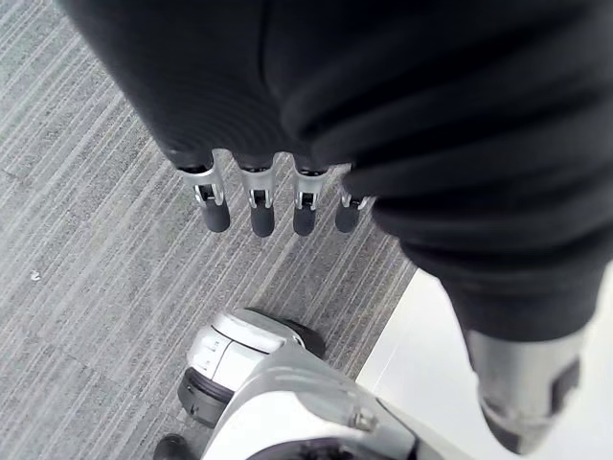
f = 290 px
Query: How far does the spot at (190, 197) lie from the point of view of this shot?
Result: About 23 inches from the camera.
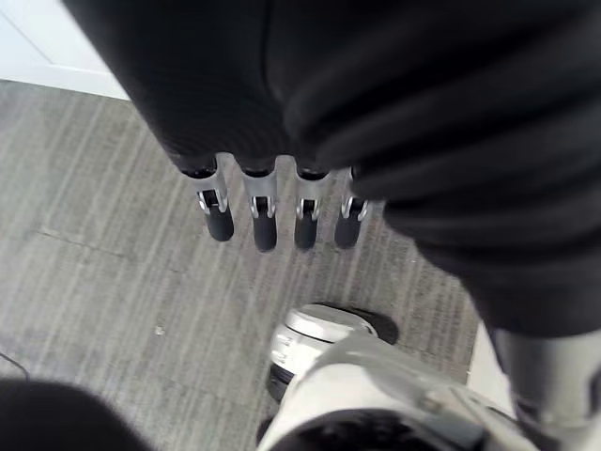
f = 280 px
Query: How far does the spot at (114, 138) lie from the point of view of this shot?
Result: About 28 inches from the camera.
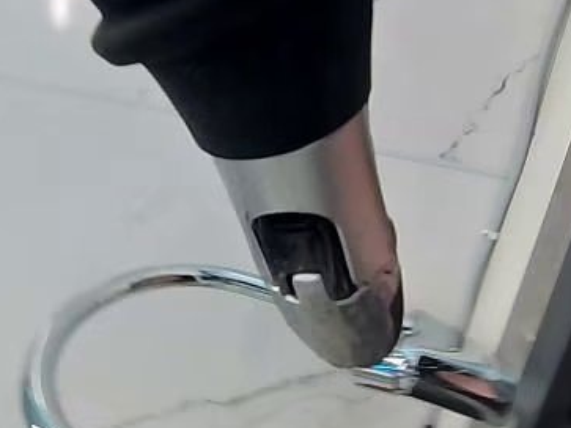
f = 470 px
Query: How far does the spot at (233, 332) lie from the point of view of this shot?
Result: About 19 inches from the camera.
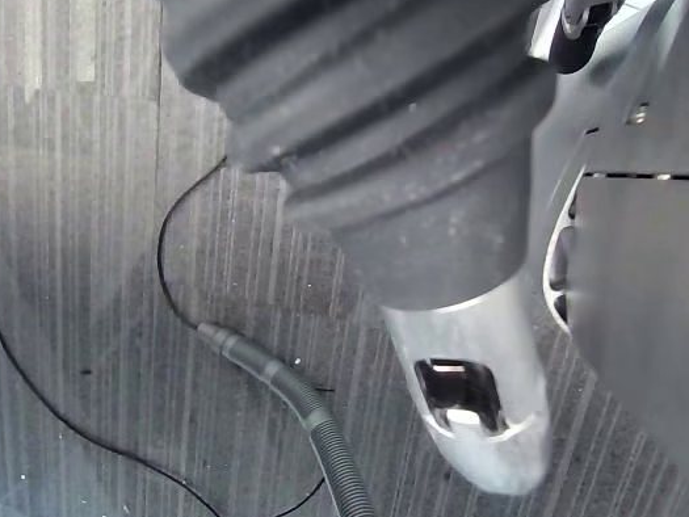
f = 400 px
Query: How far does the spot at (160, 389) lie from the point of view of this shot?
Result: About 30 inches from the camera.
